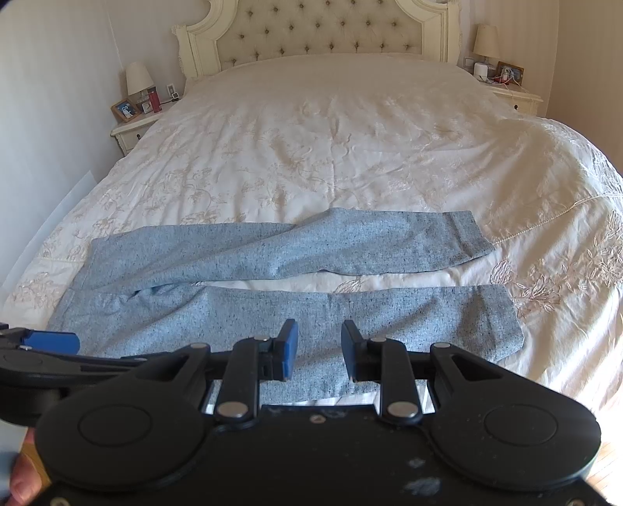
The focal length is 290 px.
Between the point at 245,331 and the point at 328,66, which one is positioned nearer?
the point at 245,331

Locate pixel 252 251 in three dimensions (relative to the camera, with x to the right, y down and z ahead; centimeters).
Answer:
(-11.4, -1.1, 47.9)

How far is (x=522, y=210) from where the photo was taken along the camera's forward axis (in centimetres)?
48.7

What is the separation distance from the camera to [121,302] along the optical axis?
46.3cm

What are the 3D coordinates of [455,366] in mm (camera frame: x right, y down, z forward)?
(39, 31, 74)

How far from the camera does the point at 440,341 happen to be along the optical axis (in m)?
0.39

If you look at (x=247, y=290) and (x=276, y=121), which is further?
(x=276, y=121)

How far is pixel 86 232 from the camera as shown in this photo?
637mm

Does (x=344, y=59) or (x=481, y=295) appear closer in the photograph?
(x=481, y=295)

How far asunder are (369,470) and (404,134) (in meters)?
0.90

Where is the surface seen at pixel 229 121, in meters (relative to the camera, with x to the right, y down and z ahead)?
(-0.365, -0.547, 1.039)

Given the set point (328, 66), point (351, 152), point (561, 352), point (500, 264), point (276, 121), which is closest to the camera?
point (561, 352)

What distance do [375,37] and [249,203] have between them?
1663mm

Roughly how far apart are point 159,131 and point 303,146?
81.1 centimetres

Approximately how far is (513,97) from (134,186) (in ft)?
7.09

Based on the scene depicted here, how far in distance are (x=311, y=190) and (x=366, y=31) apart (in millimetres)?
1585

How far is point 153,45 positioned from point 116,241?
1.92 metres

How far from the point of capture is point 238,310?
1.476 feet

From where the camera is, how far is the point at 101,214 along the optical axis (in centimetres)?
68.5

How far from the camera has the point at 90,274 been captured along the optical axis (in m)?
0.52

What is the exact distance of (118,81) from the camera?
153.5 cm

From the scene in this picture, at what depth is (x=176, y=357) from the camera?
0.08m

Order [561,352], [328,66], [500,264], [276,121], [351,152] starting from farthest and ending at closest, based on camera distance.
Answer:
[328,66]
[276,121]
[351,152]
[500,264]
[561,352]
